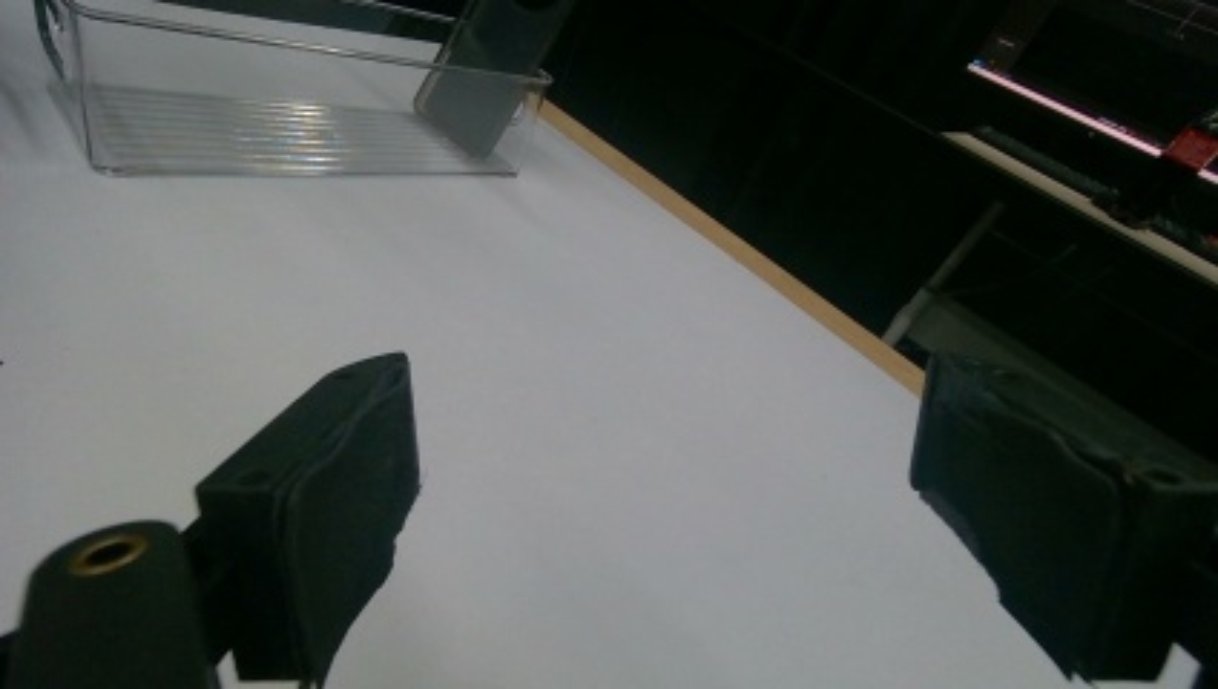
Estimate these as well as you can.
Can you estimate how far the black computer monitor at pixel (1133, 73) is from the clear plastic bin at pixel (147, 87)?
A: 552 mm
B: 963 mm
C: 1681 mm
C

